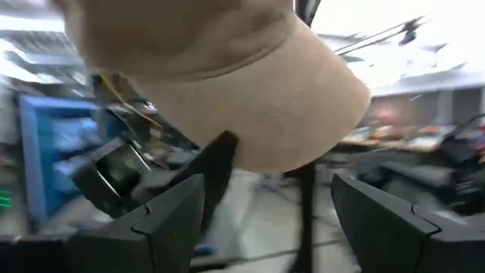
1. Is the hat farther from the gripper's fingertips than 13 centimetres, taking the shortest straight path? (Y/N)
N.
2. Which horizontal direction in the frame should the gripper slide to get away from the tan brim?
left
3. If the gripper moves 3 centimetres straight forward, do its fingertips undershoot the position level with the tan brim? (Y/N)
Y.
